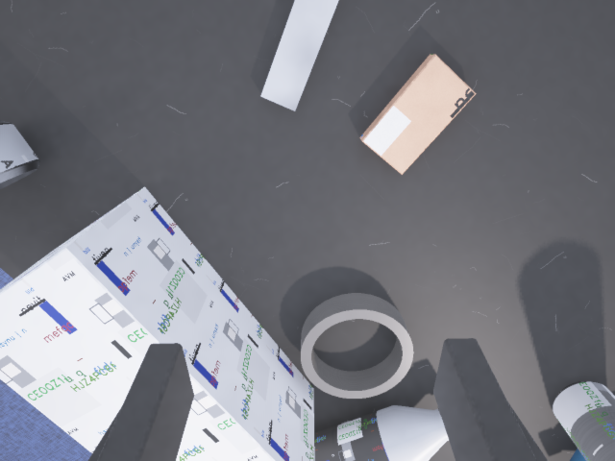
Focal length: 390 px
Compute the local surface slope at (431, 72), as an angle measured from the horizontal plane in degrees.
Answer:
Roughly 0 deg
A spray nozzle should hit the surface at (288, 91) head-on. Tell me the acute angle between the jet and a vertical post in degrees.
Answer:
Roughly 0 deg
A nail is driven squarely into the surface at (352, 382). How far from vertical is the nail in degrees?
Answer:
Roughly 90 deg
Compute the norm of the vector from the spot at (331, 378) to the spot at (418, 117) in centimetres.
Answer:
Roughly 23.0 centimetres
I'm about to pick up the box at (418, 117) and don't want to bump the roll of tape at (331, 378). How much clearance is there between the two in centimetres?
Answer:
Roughly 10.8 centimetres
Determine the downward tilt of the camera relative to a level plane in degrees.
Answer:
Roughly 67 deg
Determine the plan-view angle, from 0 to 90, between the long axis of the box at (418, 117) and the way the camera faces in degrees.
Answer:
Roughly 38 deg
